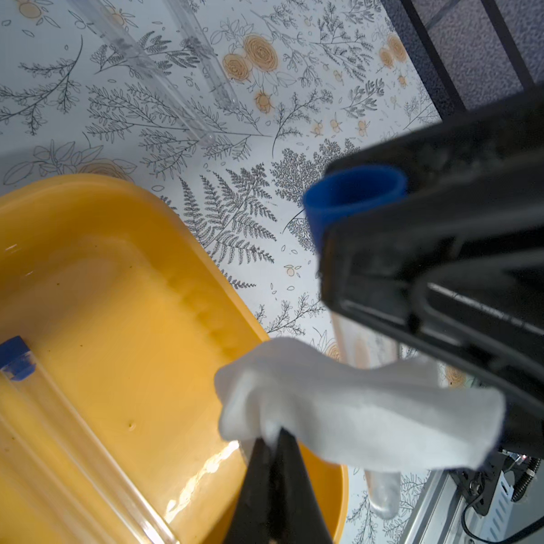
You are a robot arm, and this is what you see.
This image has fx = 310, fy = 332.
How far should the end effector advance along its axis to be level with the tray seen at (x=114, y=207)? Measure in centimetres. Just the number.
10.5
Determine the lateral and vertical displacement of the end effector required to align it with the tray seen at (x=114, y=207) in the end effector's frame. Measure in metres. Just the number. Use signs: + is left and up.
(0.087, 0.040)
